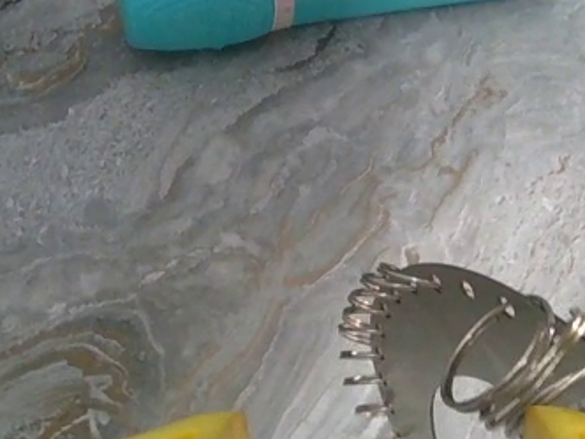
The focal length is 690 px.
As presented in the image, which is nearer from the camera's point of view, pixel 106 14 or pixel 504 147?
pixel 504 147

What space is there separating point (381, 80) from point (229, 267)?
11.5 centimetres

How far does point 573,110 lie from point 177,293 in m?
0.20

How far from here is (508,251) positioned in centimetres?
27.4

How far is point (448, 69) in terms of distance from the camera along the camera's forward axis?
1.051 ft

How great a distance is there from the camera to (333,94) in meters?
0.31

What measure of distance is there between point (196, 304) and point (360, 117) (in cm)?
10.9

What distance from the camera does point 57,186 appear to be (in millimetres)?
278

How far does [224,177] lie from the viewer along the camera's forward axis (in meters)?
0.28

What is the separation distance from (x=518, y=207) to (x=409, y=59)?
0.295 feet

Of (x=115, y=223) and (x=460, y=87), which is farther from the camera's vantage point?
(x=460, y=87)

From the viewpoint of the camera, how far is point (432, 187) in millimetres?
287

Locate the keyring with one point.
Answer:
[409, 381]

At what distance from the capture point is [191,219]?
27.4 cm

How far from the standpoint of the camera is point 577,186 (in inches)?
11.45

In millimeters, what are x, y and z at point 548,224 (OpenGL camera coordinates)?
(108, -2, -281)

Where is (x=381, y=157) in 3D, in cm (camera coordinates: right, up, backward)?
(3.8, 2.6, -29.3)

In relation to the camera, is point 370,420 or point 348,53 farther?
point 348,53
